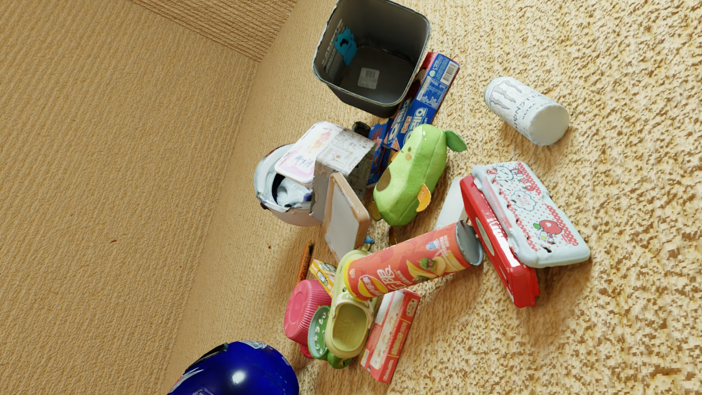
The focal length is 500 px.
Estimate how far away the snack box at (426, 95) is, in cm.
100.6
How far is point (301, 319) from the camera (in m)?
1.100
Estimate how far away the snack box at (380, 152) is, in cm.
115.2
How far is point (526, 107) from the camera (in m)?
0.682
